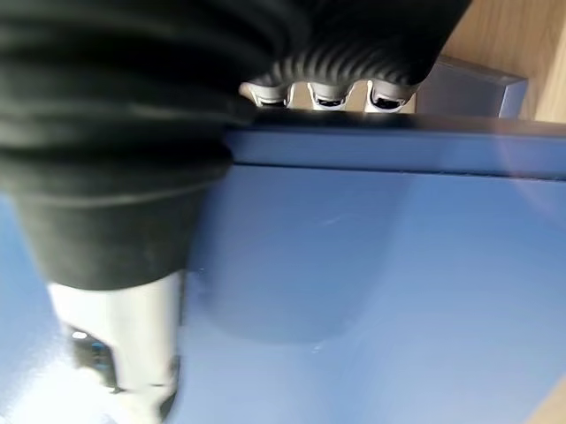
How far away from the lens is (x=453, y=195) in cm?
8.7

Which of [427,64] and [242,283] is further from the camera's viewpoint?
[242,283]

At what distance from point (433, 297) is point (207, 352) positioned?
0.320 ft

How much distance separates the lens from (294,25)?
56 millimetres

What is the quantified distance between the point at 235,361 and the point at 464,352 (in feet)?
0.342

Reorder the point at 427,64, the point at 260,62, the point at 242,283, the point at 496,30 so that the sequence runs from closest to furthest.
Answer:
the point at 260,62 < the point at 427,64 < the point at 242,283 < the point at 496,30

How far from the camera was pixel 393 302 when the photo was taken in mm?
110

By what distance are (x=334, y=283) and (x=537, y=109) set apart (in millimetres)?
490

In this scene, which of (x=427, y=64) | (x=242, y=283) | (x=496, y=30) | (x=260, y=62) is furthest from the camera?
(x=496, y=30)

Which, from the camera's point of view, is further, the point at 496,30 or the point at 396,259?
the point at 496,30

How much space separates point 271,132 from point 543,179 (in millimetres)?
84

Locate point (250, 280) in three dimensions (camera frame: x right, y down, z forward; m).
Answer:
(-0.006, 0.020, 0.104)

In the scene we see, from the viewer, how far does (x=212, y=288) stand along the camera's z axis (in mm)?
105

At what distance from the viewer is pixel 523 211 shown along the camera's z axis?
0.089 metres

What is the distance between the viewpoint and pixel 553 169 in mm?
83

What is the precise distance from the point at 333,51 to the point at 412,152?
3.7 cm

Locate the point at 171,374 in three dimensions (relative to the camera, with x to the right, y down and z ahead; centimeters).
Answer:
(-3.4, 5.2, 9.8)

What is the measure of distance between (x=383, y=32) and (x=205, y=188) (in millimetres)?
56

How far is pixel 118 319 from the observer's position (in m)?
0.076

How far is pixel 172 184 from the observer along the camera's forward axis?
0.062 m

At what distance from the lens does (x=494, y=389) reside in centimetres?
13.9

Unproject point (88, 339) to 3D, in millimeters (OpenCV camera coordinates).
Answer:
(-50, 32, 79)

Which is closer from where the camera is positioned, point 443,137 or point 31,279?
point 443,137
